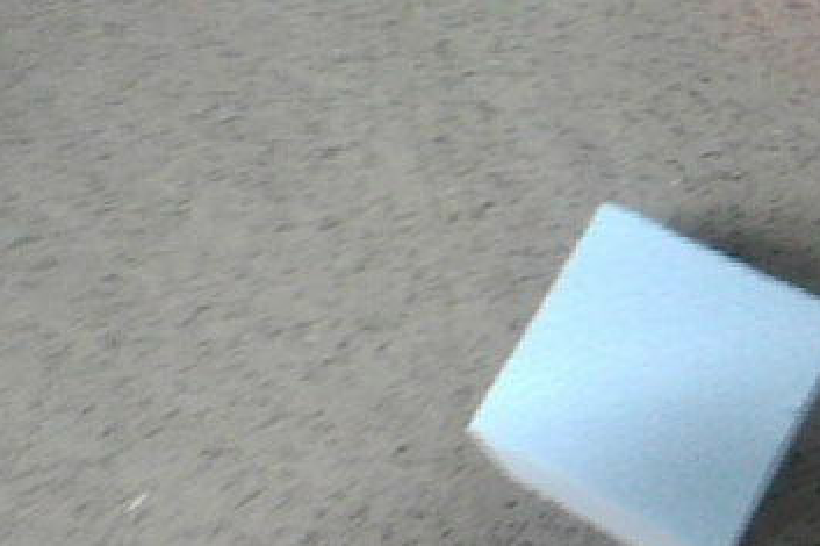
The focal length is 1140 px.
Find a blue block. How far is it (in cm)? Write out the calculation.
Location: (658, 384)
Edges: (533, 320), (783, 455)
Apparent span = sqrt((783 - 533)^2 + (455 - 320)^2) = 284 px
Actual span ≈ 6.0 cm
Depth = focal length * actual span / apparent span = 1140 * 6.0 / 284 = 24.1 cm
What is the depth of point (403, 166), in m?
0.337
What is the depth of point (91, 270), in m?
0.346
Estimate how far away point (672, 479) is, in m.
0.236
